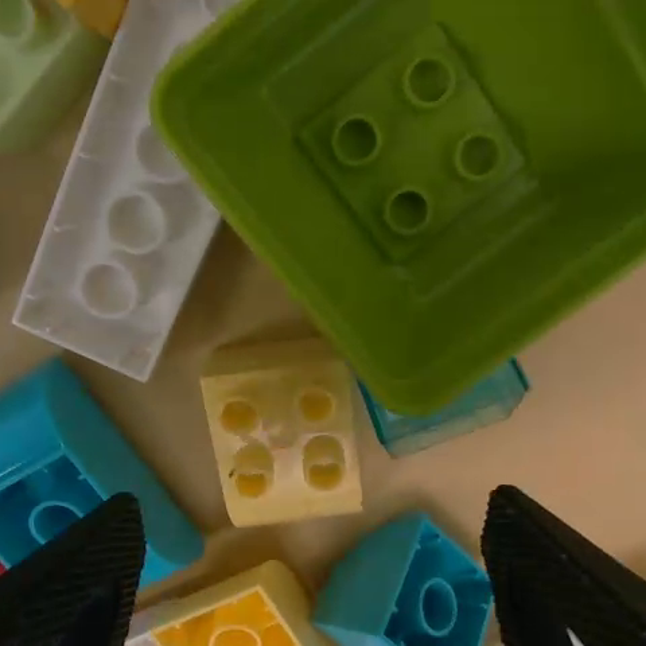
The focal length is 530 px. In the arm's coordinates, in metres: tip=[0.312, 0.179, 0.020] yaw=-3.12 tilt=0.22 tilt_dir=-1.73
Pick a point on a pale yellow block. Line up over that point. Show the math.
Pale yellow block: pixel (284, 451)
Spot straight below the gripper: (310, 453)
Offset right in the picture ≈ -0.006 m
Offset up in the picture ≈ 0.000 m
Picture right, in the arm's axes = (cos(yaw), sin(yaw)) = (cos(-3.12), sin(-3.12)) = (-1.000, -0.022)
Picture up, in the arm's axes = (-sin(yaw), cos(yaw)) = (0.022, -1.000)
Move = offset right × picture right + offset up × picture up = -0.006 × (-1.000, -0.022) + 0.000 × (0.022, -1.000) = (0.006, 0.000) m
Goal = tip + move = (0.312, 0.179) + (0.006, 0.000) = (0.318, 0.179) m
Distance to move = √(0.006² + 0.000²) = 0.006 m
Lined up before moving (within 0.02 m)? 0.006 < 0.02, so yes
